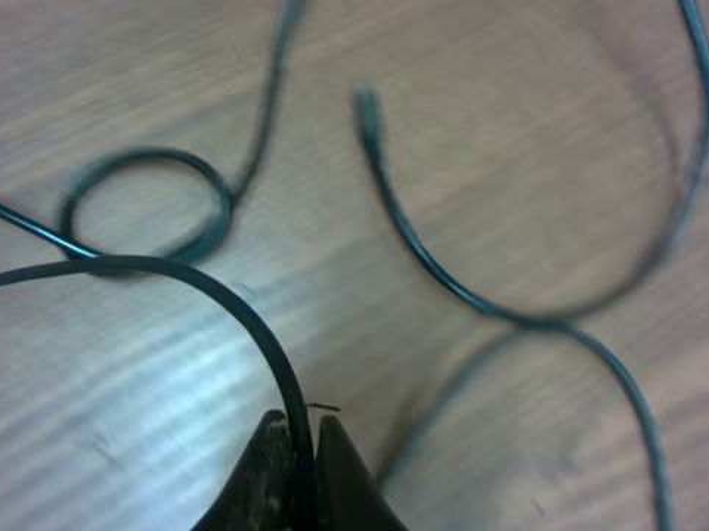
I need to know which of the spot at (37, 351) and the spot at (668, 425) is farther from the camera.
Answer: spot at (668, 425)
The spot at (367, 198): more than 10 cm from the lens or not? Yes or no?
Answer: Yes.
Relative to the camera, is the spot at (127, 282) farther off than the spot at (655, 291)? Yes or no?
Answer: No.
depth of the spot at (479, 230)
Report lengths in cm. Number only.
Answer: 21.6
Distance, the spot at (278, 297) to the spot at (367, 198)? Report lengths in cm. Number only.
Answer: 5.8
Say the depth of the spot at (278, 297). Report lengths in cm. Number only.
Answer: 19.6
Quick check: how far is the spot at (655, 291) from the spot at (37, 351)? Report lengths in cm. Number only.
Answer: 26.2
